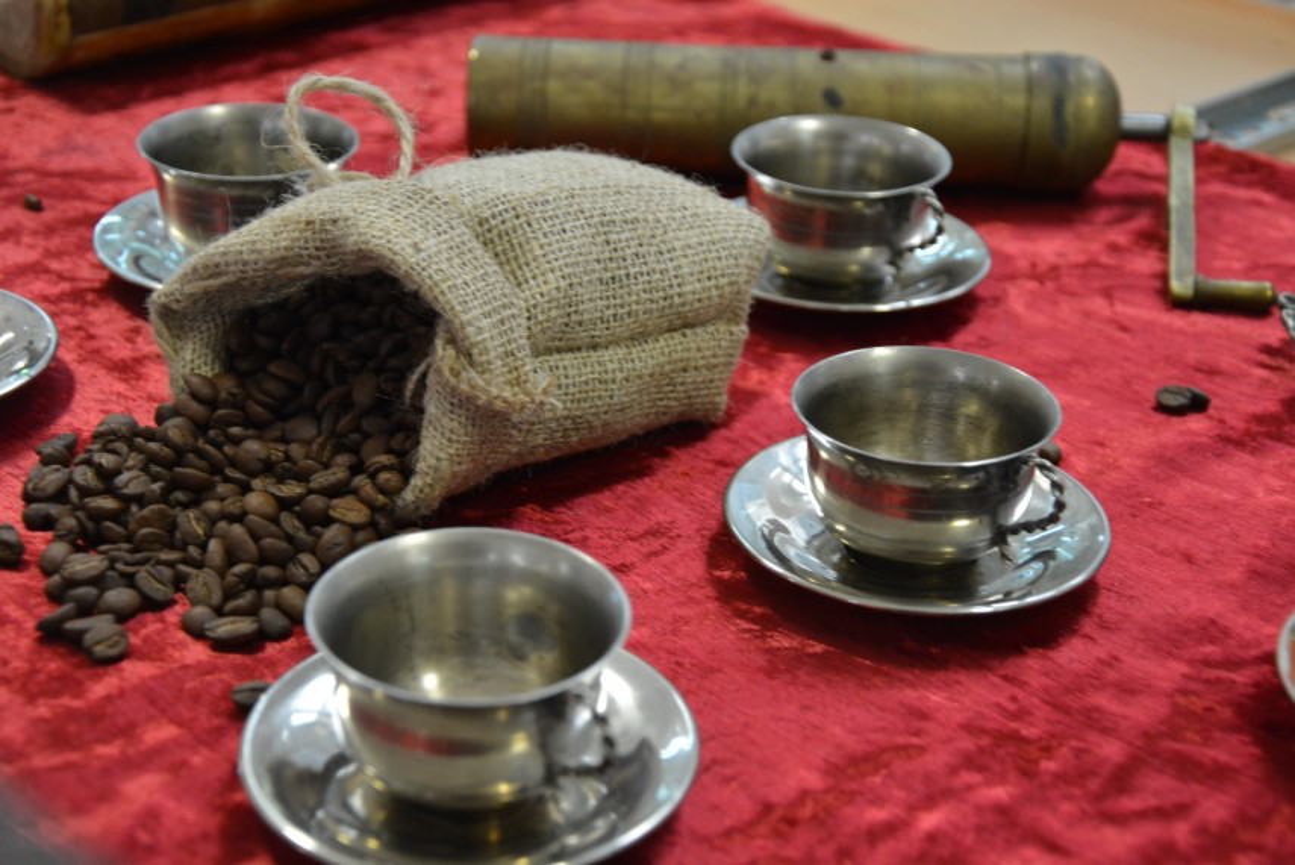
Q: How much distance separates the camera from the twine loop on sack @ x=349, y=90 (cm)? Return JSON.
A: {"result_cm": 59.8}
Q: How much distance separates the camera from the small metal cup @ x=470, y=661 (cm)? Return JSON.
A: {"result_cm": 49.4}
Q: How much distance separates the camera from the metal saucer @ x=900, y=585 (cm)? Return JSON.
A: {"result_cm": 53.3}
